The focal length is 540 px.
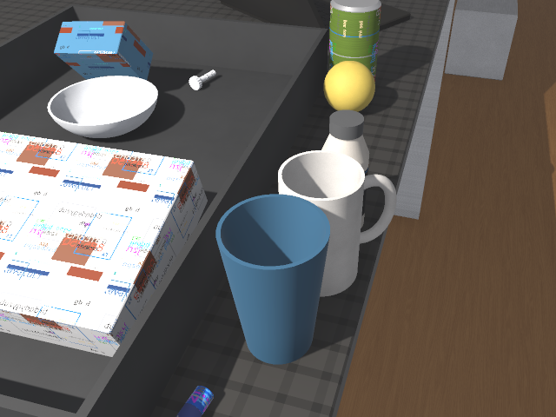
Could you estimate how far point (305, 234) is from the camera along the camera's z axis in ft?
1.288

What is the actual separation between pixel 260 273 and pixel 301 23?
633mm

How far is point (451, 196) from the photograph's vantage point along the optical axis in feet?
5.224

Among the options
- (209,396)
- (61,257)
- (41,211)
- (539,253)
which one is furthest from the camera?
(539,253)

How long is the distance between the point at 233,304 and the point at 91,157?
174mm

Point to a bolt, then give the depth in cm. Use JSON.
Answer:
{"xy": [198, 82], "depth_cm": 75.1}

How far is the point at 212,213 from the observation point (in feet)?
1.427

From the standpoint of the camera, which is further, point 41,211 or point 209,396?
point 41,211

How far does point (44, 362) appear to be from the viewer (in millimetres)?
418

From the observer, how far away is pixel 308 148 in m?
0.641

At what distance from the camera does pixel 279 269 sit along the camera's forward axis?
0.329 meters

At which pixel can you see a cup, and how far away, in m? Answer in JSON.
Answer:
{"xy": [275, 290], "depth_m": 0.343}

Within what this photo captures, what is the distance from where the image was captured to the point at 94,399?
310 millimetres

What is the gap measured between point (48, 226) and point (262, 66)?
457 mm

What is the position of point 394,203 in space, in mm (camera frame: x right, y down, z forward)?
(101, -4, 460)

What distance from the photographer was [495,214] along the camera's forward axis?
4.992 ft

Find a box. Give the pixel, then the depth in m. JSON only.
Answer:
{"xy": [62, 237], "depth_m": 0.422}

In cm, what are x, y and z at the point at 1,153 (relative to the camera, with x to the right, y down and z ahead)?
(-24.1, -4.8, 48.5)

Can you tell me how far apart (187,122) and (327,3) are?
46.4 centimetres

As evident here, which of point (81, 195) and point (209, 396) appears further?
point (81, 195)
